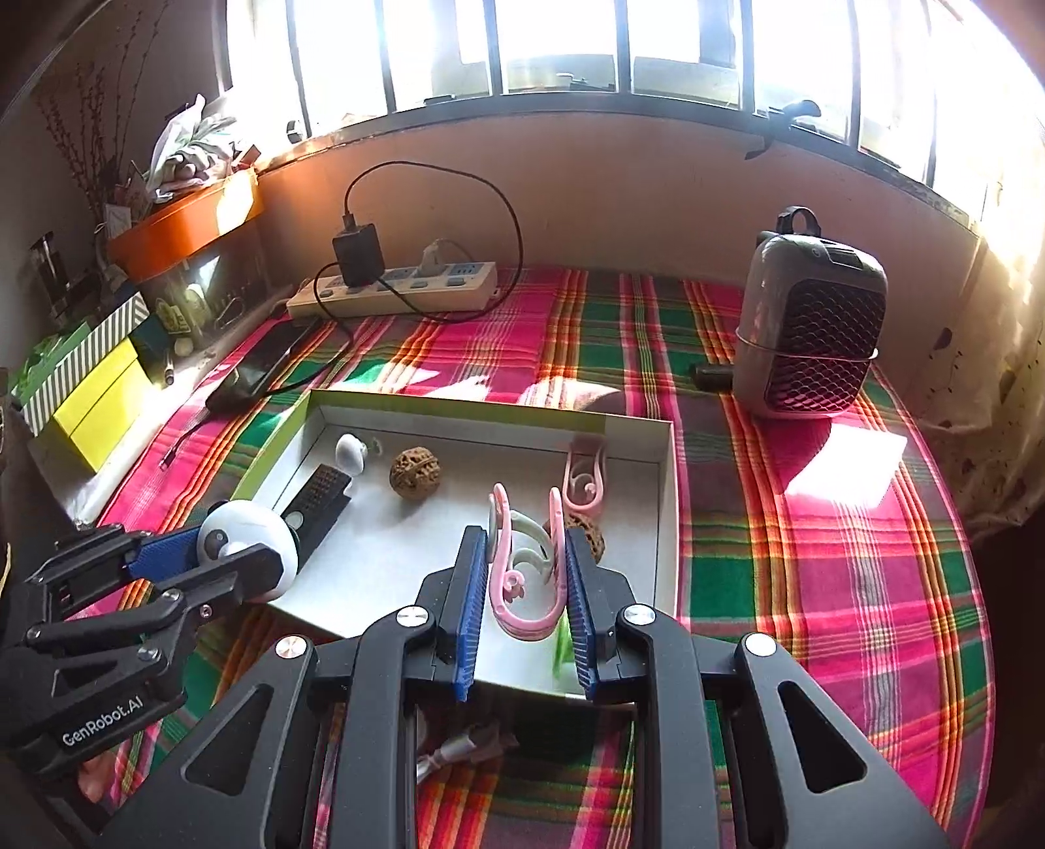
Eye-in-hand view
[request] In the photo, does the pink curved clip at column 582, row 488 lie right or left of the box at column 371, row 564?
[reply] right
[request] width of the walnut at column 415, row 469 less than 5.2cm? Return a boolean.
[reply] True
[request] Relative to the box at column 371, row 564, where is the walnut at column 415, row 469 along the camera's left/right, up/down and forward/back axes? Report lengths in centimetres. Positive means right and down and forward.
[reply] (+2.3, -5.1, +1.4)
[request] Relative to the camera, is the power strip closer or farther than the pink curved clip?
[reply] farther
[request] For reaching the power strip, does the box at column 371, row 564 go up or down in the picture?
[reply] up
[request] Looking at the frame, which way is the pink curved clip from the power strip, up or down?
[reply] down
